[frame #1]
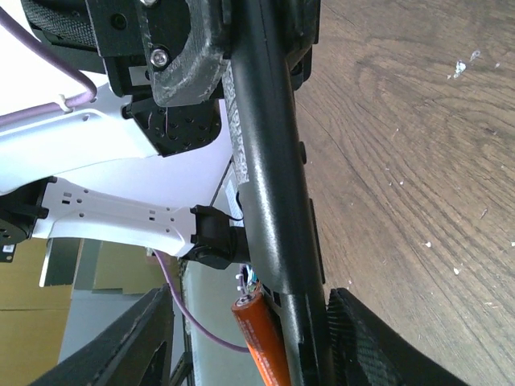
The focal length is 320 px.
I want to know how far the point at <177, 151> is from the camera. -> about 11.0 inches
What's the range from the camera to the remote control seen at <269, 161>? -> about 2.8 inches
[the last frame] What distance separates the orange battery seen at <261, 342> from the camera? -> about 3.3 inches
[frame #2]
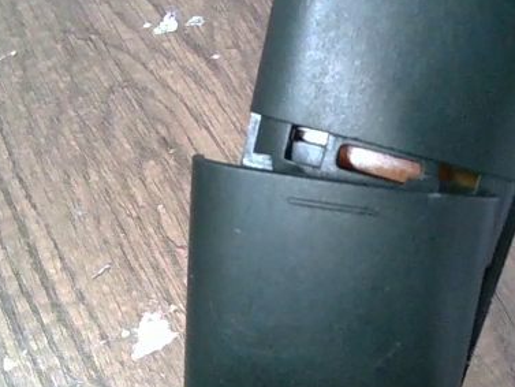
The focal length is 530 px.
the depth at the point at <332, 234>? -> about 2.7 inches
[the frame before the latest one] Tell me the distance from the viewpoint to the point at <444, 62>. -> about 11.8 inches
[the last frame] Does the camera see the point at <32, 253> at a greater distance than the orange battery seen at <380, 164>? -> yes
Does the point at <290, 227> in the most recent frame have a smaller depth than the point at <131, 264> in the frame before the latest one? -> yes
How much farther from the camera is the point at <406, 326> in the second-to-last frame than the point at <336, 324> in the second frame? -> 8.8 inches
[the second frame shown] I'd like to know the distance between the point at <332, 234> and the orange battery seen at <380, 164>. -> about 0.5 inches
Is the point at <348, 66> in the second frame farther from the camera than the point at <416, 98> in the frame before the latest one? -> no
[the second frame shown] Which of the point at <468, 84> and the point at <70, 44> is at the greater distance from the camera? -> the point at <70, 44>
